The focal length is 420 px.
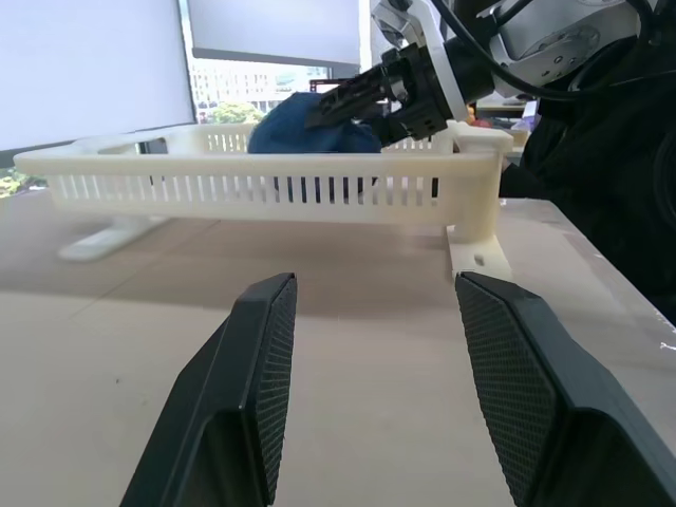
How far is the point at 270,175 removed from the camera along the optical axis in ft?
0.860

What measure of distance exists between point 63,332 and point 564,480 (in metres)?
0.297

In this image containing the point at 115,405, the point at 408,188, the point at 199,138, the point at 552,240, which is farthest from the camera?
the point at 199,138

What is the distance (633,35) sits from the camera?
25.6 centimetres

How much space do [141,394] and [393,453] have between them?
0.128m

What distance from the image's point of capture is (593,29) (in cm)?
24.2

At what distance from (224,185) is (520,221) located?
31.9 cm

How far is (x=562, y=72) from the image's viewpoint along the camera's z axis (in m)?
0.265

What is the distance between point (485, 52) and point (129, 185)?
0.253 m

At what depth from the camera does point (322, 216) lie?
27.2 cm

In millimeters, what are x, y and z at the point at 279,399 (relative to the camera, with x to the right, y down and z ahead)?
(-10, 26, 75)

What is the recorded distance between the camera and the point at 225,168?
26.8cm

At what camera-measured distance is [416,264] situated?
0.335m

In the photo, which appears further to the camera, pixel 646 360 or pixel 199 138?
pixel 199 138

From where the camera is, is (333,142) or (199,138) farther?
(199,138)

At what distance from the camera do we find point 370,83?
0.287m

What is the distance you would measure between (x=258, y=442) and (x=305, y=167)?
0.207 meters

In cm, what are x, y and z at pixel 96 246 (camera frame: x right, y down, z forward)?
(-22.4, -0.8, 38.4)

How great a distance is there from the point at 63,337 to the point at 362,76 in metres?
0.265

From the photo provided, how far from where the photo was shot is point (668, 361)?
21.4cm

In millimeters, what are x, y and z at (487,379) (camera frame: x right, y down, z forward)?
(30, 25, 83)

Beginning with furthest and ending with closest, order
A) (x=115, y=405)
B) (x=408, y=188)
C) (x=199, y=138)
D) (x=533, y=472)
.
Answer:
(x=199, y=138) > (x=408, y=188) > (x=115, y=405) > (x=533, y=472)
